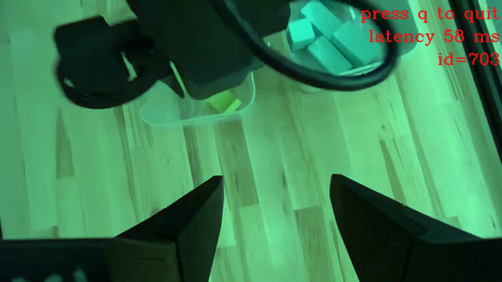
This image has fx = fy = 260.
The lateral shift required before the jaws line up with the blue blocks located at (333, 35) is 9.1 cm right.
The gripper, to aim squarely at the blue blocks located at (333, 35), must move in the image up.
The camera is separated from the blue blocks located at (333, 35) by 33.4 cm.
